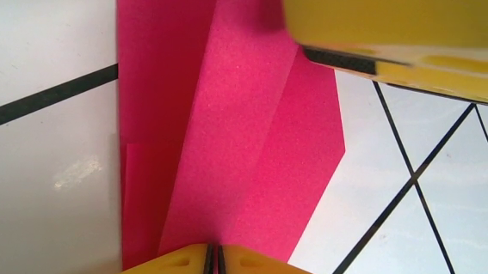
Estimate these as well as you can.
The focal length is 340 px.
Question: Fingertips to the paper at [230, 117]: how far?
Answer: Approx. 4.1cm

